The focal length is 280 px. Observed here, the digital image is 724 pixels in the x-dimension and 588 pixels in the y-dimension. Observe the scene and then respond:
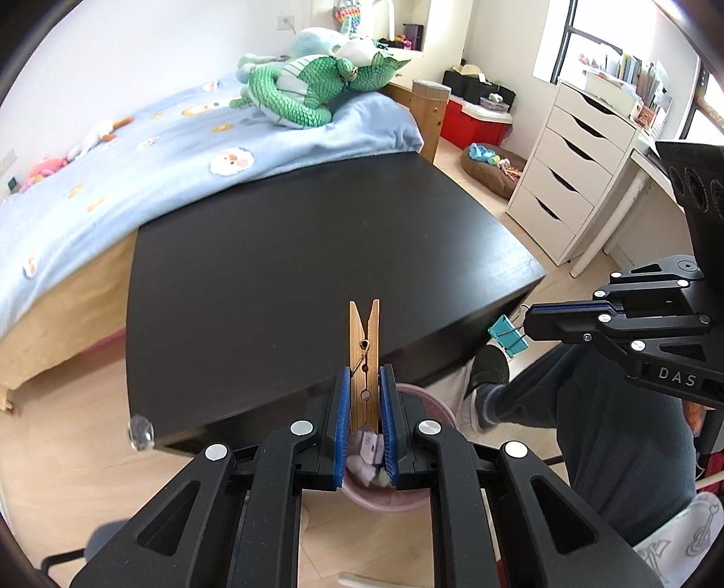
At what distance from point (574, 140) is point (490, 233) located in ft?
2.461

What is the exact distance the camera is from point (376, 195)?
0.429 meters

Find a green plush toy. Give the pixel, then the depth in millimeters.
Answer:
[308,91], 449 millimeters

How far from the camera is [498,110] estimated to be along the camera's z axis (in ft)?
3.959

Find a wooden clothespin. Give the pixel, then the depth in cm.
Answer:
(360, 337), 12.2 cm

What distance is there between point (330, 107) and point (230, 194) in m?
0.361

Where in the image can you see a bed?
(136, 172)

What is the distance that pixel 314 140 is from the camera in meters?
0.452

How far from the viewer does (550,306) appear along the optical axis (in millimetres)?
133

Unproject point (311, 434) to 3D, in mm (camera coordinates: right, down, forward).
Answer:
(-16, 39, 77)

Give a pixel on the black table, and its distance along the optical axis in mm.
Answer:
[317,249], 352 mm

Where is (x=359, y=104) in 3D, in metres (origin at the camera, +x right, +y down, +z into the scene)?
(-0.014, -0.460, 0.512)

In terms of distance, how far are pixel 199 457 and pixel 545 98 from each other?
6.193ft

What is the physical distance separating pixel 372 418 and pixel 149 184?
55.6 cm

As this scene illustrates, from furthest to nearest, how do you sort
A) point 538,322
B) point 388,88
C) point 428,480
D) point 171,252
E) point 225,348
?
point 388,88 → point 171,252 → point 225,348 → point 538,322 → point 428,480

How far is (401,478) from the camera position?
0.220 ft

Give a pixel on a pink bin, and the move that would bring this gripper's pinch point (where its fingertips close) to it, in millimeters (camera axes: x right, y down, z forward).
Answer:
(385,503), offset (30, 264, 215)

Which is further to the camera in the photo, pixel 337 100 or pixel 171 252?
pixel 337 100

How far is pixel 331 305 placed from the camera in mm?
305

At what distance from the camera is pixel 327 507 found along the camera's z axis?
47.7 cm

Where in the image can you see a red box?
(471,125)

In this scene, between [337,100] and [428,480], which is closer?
[428,480]

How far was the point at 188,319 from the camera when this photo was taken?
11.01 inches
